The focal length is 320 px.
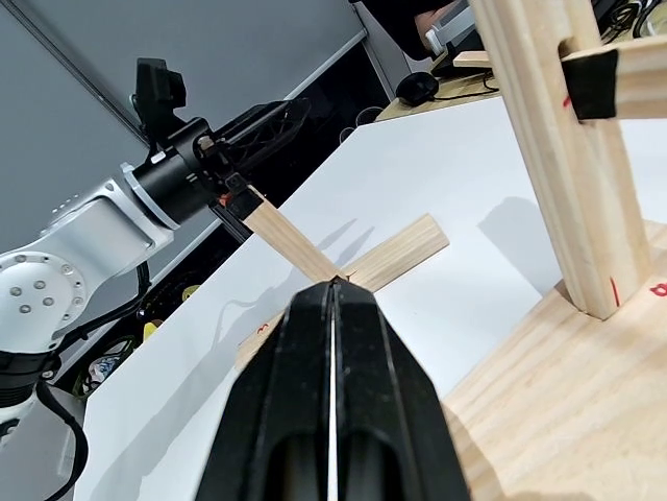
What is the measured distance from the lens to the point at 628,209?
13.8 centimetres

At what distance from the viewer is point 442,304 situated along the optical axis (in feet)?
0.799

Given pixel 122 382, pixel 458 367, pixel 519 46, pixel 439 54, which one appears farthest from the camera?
pixel 439 54

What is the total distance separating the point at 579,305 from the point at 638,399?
0.048m

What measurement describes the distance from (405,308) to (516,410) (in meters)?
0.120

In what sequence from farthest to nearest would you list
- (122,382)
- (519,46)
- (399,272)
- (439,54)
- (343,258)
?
(439,54), (122,382), (343,258), (399,272), (519,46)

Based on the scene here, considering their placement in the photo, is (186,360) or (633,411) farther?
(186,360)

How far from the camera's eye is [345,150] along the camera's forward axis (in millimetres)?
603

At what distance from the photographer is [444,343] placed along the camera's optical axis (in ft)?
0.721

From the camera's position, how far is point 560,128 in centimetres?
12.0

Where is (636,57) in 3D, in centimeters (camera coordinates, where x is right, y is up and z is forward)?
(9.4, 6.6, 9.6)

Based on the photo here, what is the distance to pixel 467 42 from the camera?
1.828 ft

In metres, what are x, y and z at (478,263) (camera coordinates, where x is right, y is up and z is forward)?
(0.114, 0.004, 0.249)

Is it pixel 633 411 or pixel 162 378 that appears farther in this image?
pixel 162 378

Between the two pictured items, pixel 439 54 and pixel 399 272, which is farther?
pixel 439 54

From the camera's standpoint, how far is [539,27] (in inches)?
4.28

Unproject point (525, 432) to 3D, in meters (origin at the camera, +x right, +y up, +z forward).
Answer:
(0.086, -0.073, 0.142)

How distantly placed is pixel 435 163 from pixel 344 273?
19.1 centimetres

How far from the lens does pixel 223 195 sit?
23.1 centimetres

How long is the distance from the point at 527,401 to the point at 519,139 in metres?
0.118

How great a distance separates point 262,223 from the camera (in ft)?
0.799

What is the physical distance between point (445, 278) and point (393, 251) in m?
0.058

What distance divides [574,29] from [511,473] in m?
0.175
